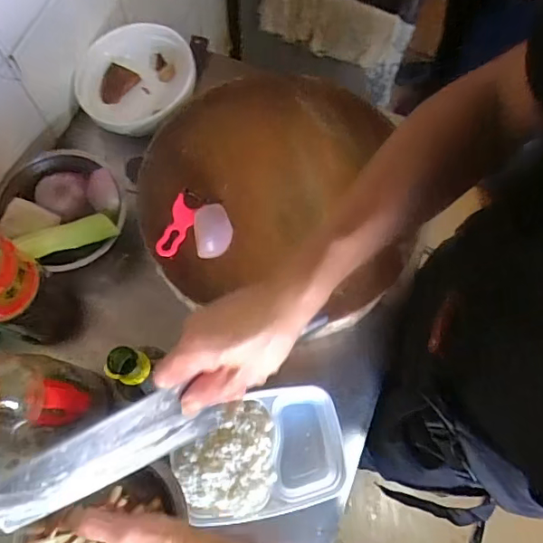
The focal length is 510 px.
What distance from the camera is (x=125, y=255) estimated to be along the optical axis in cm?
76.5

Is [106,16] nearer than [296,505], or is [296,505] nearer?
[296,505]

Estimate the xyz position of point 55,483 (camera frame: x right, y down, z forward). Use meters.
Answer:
(-0.169, 0.167, 0.399)

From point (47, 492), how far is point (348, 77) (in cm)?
115.5

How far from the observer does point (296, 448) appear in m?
0.68

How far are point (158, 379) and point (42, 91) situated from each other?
1.955ft

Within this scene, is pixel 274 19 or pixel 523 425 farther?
pixel 274 19

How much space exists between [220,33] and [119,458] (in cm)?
125.0

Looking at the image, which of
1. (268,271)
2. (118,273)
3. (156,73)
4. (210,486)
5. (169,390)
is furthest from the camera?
(156,73)

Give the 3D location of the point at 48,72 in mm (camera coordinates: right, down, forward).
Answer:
(-348, -310, 793)

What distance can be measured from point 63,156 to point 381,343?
536mm

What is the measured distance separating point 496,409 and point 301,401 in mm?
287

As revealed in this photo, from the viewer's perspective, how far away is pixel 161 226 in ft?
2.35

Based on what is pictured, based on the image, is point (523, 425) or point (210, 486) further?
point (210, 486)

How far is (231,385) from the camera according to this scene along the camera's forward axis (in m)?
0.39

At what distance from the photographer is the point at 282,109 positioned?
2.456 feet

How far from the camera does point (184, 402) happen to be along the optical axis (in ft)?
1.35

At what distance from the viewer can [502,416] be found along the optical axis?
46.1 cm

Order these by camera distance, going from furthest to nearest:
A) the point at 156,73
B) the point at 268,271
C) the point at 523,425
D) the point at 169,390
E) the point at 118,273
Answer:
the point at 156,73, the point at 118,273, the point at 268,271, the point at 523,425, the point at 169,390

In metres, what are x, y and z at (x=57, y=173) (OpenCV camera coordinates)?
(-0.321, -0.147, 0.763)

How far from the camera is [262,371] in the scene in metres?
0.39

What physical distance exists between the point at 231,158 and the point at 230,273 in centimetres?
16.5

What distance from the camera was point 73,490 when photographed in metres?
0.41
